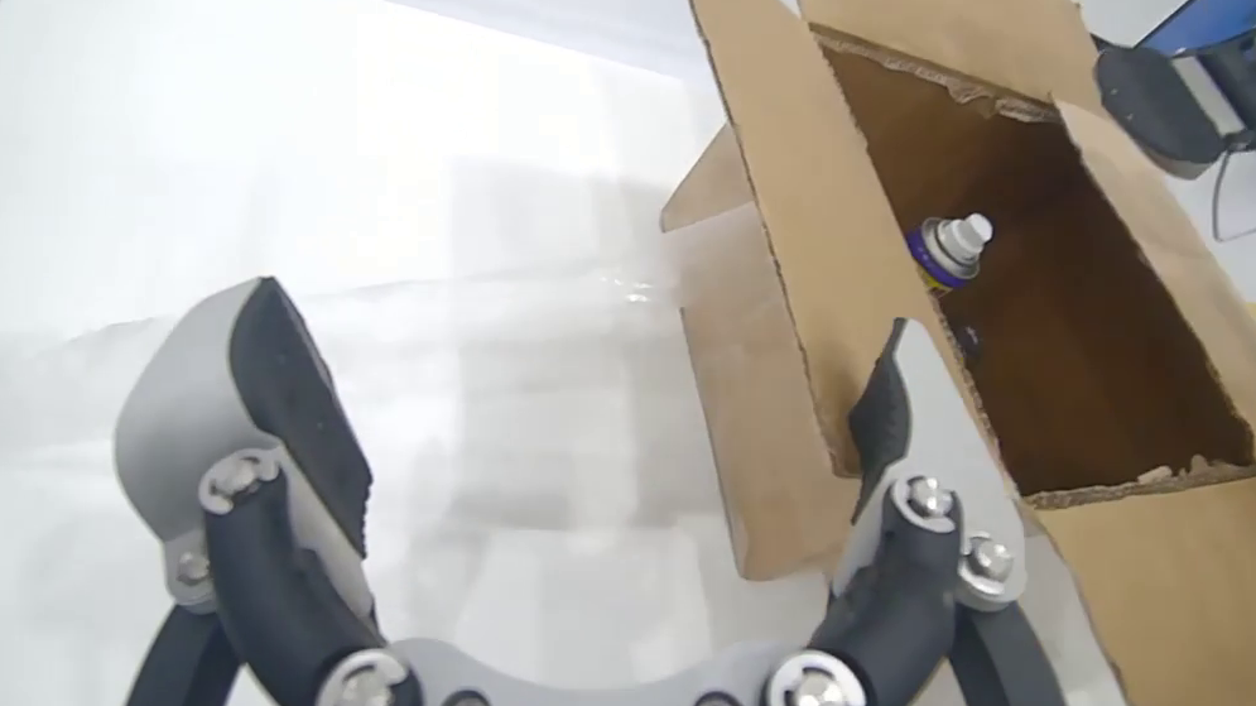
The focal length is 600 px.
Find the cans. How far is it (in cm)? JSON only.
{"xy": [952, 248], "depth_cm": 34.0}
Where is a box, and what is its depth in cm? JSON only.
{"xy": [1185, 539], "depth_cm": 19.6}
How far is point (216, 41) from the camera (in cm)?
35.8
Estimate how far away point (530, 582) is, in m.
0.27
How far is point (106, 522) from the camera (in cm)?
22.7
